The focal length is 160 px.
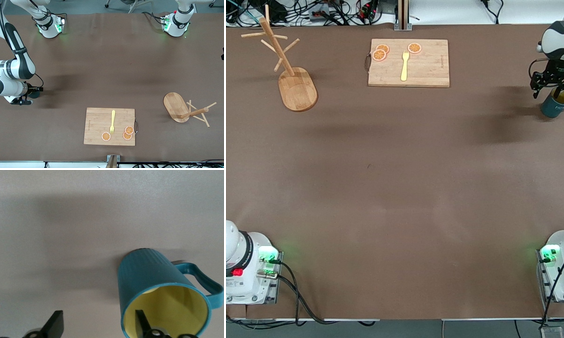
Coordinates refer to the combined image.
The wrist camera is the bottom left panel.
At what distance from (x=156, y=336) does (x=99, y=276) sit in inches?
5.22

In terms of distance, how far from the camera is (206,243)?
0.214m

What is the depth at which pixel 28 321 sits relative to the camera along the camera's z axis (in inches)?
9.82

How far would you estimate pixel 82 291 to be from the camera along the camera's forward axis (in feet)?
0.765

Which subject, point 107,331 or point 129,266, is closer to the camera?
point 129,266

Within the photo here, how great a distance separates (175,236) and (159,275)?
86mm

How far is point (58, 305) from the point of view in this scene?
24.1 centimetres

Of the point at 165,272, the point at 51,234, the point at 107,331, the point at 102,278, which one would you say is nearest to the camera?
the point at 165,272

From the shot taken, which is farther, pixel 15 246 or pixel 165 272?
pixel 15 246

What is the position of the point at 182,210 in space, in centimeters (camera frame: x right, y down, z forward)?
(8.8, -5.4, 19.7)

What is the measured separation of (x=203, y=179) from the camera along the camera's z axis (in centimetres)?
18.5

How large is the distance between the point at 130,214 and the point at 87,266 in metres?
0.091

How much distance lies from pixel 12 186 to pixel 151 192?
161 millimetres

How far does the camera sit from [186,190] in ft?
0.619

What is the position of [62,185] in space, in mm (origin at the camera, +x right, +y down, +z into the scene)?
(-57, -78, 181)

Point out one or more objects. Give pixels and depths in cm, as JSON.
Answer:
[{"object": "cup", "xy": [163, 296], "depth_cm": 20.3}]

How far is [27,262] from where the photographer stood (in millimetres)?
212

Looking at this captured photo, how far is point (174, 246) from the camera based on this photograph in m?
0.214
